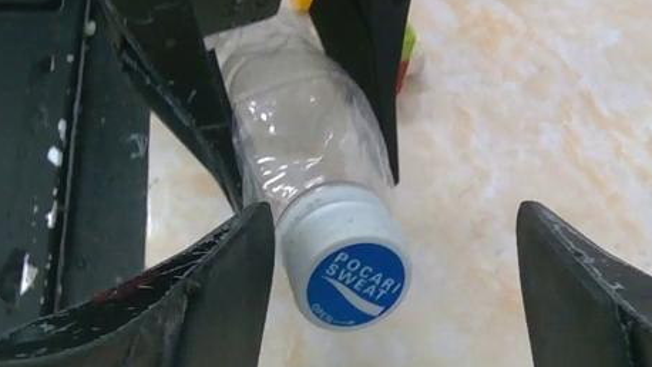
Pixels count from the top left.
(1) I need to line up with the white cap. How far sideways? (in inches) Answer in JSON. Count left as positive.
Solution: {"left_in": 0.5}
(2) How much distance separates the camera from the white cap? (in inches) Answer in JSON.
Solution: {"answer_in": 5.7}
